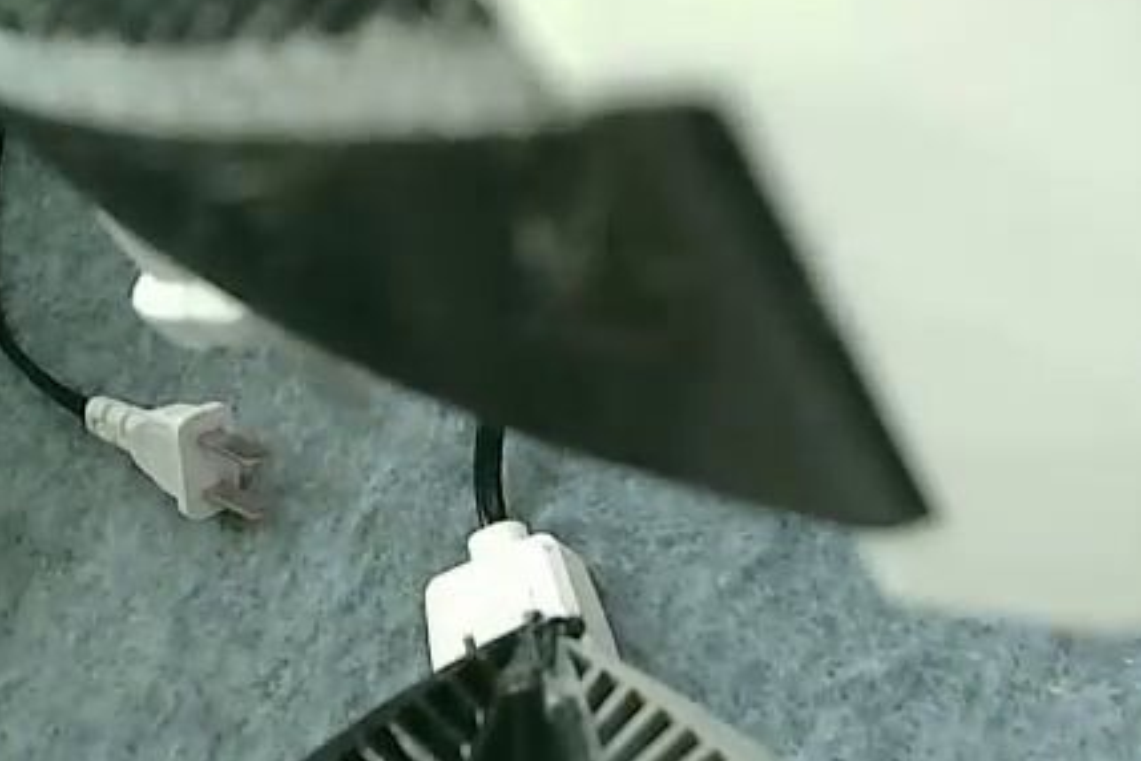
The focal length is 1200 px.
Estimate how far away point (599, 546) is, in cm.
22.8
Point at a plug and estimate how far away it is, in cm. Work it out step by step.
Position in the image: (190, 448)
Edges: (173, 498), (178, 405)
Apparent size = sqrt((178 - 173)^2 + (498 - 405)^2) = 93 px
True size ≈ 2.0 cm
Depth = focal length * true size / apparent size = 1200 * 2.0 / 93 = 25.8 cm
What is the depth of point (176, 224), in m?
0.069
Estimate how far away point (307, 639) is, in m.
0.243
